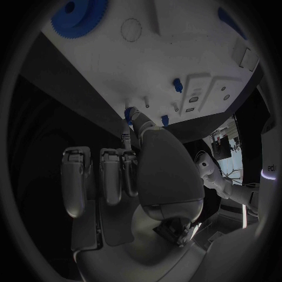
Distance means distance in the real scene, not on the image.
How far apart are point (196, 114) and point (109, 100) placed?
10.43 inches

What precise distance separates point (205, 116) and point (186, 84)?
0.676 feet

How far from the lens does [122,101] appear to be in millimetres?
153

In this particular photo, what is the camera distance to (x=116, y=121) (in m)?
0.22

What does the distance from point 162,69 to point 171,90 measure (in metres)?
0.05

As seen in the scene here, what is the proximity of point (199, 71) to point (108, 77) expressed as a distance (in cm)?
15.7

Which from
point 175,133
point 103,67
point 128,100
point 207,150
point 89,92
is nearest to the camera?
point 103,67

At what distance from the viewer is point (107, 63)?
0.276 feet

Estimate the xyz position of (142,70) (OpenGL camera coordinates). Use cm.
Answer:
(0.5, 8.5, -10.1)

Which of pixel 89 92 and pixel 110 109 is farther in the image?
pixel 110 109

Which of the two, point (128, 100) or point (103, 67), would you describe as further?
point (128, 100)

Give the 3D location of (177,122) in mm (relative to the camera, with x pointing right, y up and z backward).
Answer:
(143, 54, -269)

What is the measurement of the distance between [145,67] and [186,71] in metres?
0.07

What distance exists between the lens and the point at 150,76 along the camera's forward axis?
4.41 inches

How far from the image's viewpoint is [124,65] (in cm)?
9.1

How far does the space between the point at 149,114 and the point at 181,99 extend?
0.290ft

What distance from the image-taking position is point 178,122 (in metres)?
0.27

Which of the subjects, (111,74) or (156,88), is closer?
(111,74)

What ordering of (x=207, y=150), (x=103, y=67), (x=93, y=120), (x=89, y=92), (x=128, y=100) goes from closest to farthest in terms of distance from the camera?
(x=103, y=67) → (x=89, y=92) → (x=128, y=100) → (x=93, y=120) → (x=207, y=150)

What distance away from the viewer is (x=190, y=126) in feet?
1.02

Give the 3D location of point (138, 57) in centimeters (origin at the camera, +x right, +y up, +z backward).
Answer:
(-0.1, 9.0, -8.4)

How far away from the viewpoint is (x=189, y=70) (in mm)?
98

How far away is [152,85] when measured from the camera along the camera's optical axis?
12.8 cm
